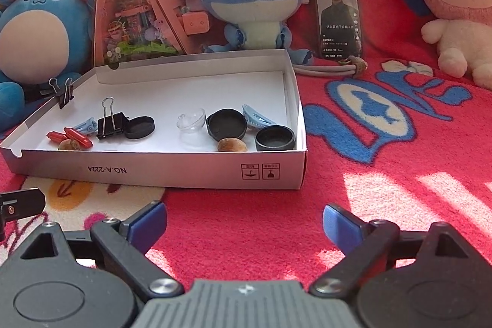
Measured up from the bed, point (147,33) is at 6.9 centimetres.
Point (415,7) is 8.6 centimetres above the bed.
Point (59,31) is 11.1 centimetres above the bed.
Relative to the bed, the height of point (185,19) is 7.8 centimetres.
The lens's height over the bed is 15.1 centimetres.
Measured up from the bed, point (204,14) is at 8.2 centimetres.
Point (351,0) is 8.9 centimetres above the bed.
